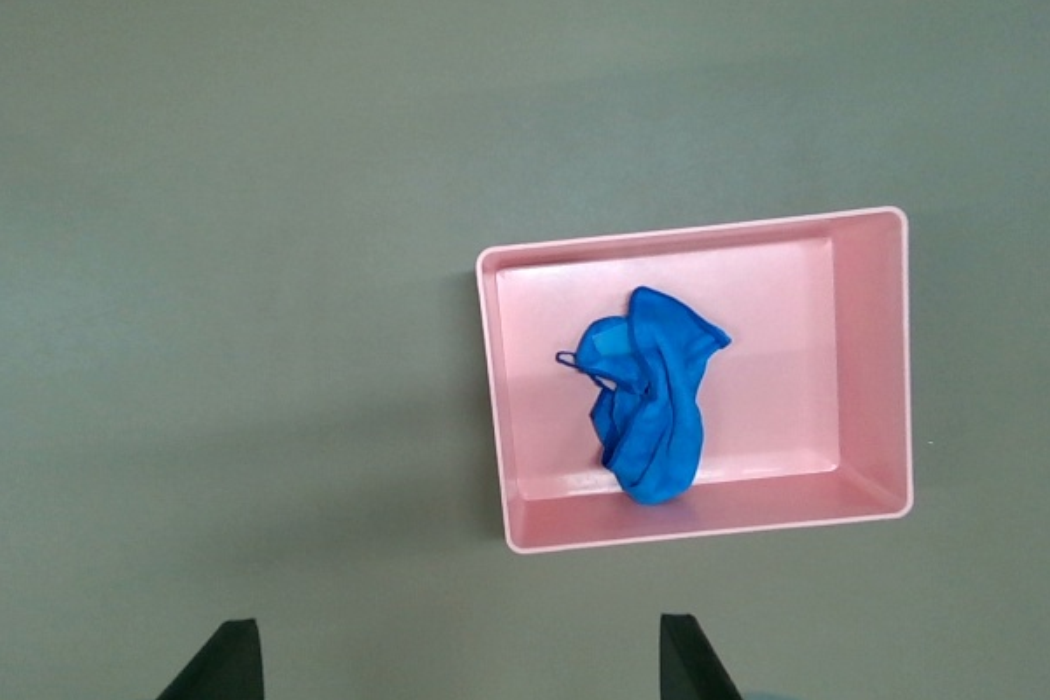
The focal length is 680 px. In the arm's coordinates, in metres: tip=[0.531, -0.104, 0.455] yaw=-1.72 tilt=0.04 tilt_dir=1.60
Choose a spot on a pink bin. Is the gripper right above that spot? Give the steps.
Pink bin: at (694, 529)
Going straight down, the gripper lands at: (509, 387)
Offset right in the picture: about 0.152 m
Offset up in the picture: about -0.111 m
Picture right, in the arm's axes = (cos(yaw), sin(yaw)) = (cos(-1.72), sin(-1.72)) = (-0.149, -0.989)
Picture up, in the arm's axes = (-sin(yaw), cos(yaw)) = (0.989, -0.149)
Move = offset right * picture right + offset up * picture up = 0.152 * (-0.149, -0.989) + (-0.111) * (0.989, -0.149) = (-0.132, -0.134) m
Target = tip + move = (0.531, -0.104) + (-0.132, -0.134) = (0.399, -0.238) m
Length of the move = sqrt((-0.132)^2 + (-0.134)^2) = 0.188 m
Lined up (within 0.02 m)? 0.188 >= 0.02, so no
